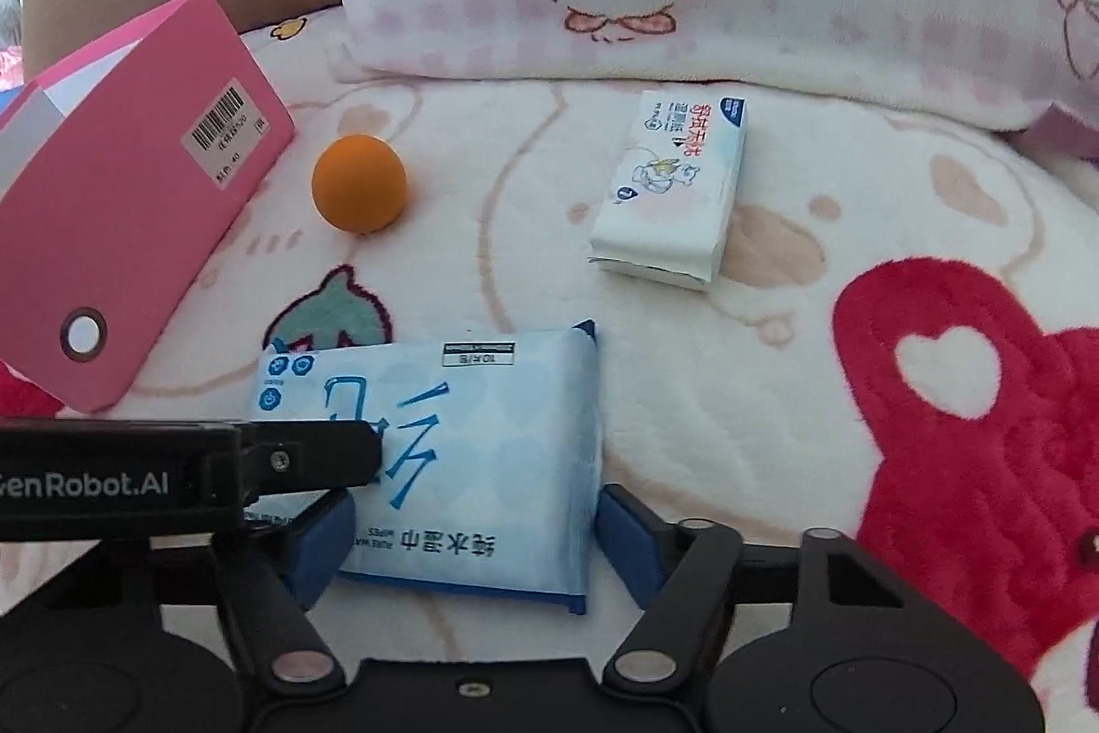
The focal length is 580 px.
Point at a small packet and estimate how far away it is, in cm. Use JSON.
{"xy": [663, 220], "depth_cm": 17.4}
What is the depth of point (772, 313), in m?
0.163
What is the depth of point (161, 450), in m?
0.091
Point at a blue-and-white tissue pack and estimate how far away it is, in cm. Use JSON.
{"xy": [485, 491], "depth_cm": 13.5}
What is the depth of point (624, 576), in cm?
11.7
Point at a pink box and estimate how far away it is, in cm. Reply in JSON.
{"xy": [61, 244], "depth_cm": 20.4}
